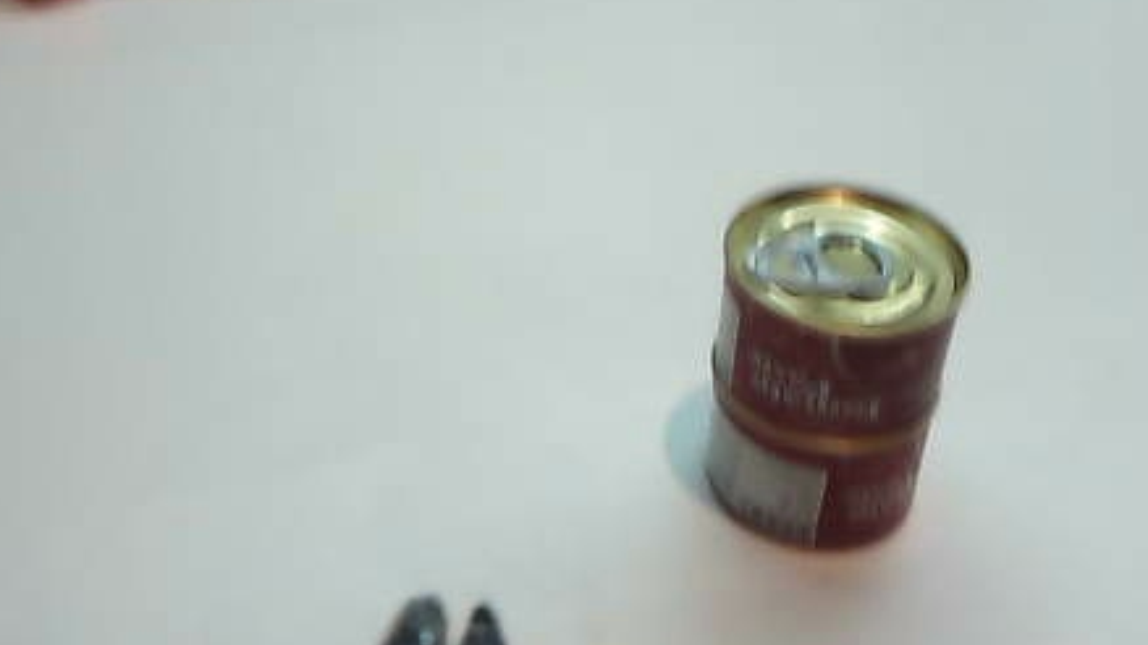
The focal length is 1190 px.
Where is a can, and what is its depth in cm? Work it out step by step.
Location: (845, 276)
Edge pixels: (776, 536), (864, 190)
Apparent size = √((864 - 776)² + (536 - 190)²) = 357 px
Physical size ≈ 8.5 cm
Distance from the camera = focal length × physical size / apparent size = 1190 × 8.5 / 357 = 28.3 cm
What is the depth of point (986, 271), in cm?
38.1
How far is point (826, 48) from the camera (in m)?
0.51
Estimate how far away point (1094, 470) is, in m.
0.31
